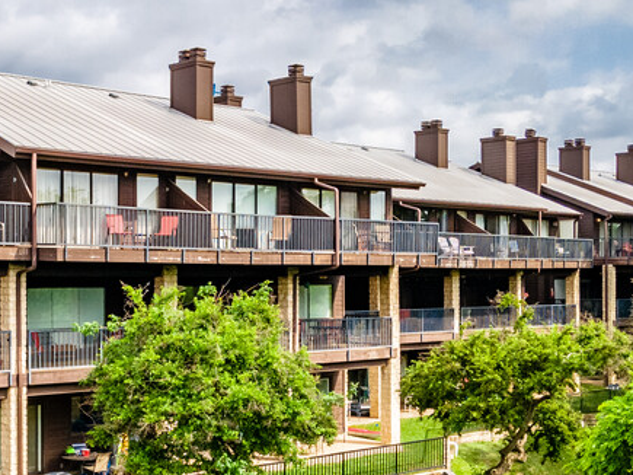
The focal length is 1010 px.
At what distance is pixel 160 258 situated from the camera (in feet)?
84.4

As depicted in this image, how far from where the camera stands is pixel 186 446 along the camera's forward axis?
60.0 feet

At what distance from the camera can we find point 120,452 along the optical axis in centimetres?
2564

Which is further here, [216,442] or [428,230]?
[428,230]

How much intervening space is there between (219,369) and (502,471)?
31.6 feet

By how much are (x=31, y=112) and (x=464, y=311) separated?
19.4 metres

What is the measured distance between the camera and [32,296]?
84.9 feet

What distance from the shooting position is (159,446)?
18.3m

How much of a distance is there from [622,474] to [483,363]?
4190mm

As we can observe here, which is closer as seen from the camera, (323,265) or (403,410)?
(323,265)

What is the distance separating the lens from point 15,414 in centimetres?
2269

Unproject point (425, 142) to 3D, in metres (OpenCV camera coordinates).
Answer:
(5.21, -4.61, 50.36)

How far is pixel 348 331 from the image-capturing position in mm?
31499

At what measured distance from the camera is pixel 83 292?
2712cm

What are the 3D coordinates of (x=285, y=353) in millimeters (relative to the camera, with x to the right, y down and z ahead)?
(-589, 2196, 19139)

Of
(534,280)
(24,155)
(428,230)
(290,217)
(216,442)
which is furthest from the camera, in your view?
(534,280)

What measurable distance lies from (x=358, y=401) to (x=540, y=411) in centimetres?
1376

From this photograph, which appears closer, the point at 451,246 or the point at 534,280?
the point at 451,246

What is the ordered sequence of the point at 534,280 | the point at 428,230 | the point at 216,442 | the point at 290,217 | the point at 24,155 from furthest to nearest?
1. the point at 534,280
2. the point at 428,230
3. the point at 290,217
4. the point at 24,155
5. the point at 216,442

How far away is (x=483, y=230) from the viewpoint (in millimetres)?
43064

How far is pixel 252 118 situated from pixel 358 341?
38.1 ft

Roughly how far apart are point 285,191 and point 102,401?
572 inches

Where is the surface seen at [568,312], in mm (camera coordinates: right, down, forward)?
(10563, 3216, 44358)
